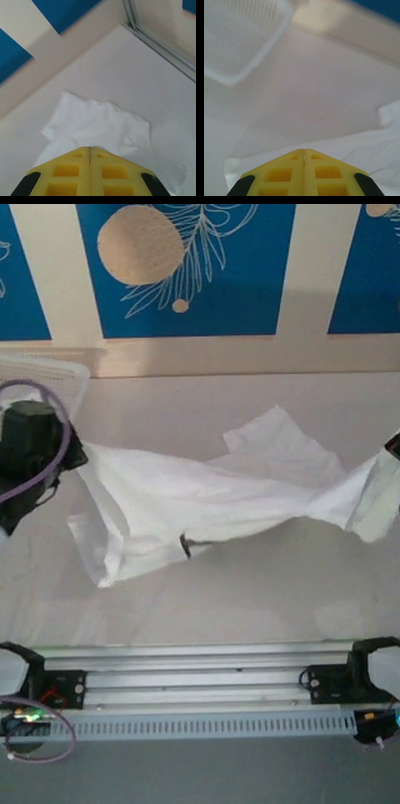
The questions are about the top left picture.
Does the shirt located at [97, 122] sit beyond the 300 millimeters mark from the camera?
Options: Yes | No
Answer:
Yes
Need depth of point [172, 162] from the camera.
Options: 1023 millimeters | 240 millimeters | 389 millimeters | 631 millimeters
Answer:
389 millimeters
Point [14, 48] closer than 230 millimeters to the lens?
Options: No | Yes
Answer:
No
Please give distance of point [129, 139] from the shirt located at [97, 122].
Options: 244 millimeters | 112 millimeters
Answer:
112 millimeters
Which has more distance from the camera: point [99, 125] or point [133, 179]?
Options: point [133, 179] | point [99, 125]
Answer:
point [99, 125]
